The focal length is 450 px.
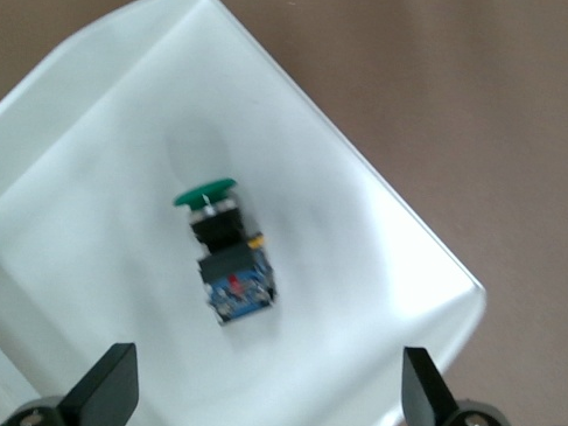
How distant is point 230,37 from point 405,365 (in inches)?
8.97

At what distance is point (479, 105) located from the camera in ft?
1.068

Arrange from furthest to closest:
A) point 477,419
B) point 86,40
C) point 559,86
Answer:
point 559,86 > point 86,40 > point 477,419

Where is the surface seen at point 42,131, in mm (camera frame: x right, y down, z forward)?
(-155, -53, 293)

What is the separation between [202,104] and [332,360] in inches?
7.17

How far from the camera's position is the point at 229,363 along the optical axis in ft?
0.973

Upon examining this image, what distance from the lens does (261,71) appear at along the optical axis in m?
0.284

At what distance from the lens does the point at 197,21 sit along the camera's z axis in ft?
0.943

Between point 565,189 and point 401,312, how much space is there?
0.159 m

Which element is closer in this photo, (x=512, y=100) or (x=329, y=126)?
(x=329, y=126)

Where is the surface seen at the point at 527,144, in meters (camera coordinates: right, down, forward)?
(0.179, -0.050, 0.320)

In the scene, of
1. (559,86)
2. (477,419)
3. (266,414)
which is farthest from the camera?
(559,86)

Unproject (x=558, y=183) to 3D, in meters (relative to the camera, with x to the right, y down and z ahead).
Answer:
(0.200, -0.021, 0.318)

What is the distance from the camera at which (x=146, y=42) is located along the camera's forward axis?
0.288 m

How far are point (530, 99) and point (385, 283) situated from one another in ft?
0.584

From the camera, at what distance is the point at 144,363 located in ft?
0.992

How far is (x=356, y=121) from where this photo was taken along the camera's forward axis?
1.122 ft

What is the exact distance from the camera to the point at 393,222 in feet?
0.899

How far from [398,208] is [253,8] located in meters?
0.202

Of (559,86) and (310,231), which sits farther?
(559,86)

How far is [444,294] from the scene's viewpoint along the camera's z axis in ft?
0.886

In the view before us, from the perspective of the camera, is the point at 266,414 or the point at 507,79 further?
the point at 507,79

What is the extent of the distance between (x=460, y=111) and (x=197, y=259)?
217mm
